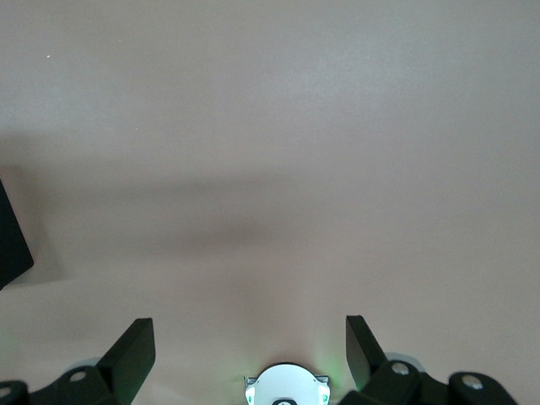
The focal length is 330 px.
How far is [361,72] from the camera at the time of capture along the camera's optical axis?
56.0 centimetres

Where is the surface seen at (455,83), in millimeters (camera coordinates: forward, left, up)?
(555, -314, 206)

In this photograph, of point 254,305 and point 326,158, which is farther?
point 254,305

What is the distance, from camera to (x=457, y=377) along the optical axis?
9.9 centimetres

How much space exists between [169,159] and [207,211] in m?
0.122

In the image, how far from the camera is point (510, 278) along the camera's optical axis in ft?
2.090

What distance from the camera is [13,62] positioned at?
59.2cm

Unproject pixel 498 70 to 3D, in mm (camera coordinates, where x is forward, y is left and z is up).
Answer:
(546, -382, 225)

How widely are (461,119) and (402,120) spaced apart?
102 millimetres

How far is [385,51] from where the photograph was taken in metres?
0.549

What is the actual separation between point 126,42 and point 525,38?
2.213 ft

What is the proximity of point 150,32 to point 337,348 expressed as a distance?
0.719 metres

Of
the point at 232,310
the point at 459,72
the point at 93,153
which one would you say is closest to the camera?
the point at 459,72

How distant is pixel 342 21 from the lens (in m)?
0.543

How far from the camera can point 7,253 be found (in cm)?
62.6

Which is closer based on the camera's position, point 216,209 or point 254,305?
point 216,209

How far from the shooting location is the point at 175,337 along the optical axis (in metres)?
0.720
